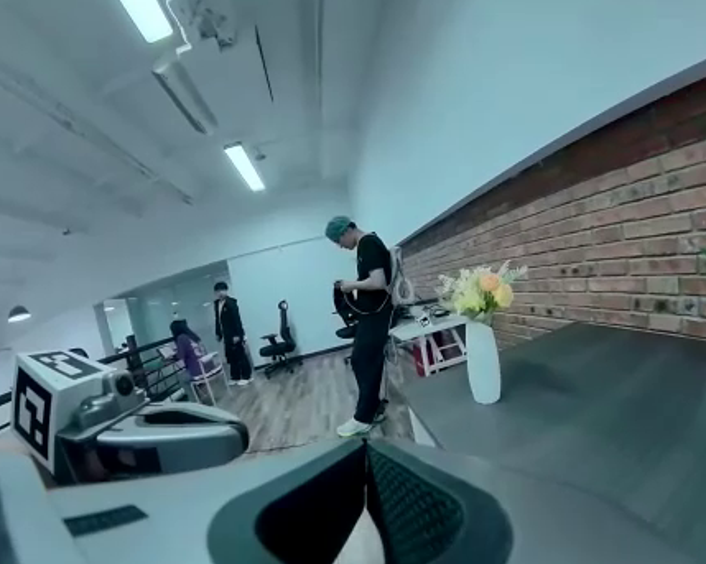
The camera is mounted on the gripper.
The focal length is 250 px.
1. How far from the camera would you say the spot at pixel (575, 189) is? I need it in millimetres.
Approximately 734 mm
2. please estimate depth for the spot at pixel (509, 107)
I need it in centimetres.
Approximately 80.0 cm
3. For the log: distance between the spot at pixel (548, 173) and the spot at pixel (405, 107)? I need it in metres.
Approximately 1.239 m
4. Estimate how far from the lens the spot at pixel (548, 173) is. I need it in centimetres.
Approximately 84.2 cm
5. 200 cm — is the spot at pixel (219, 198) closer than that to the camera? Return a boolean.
False
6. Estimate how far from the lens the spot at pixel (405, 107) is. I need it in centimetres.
Approximately 165.7 cm
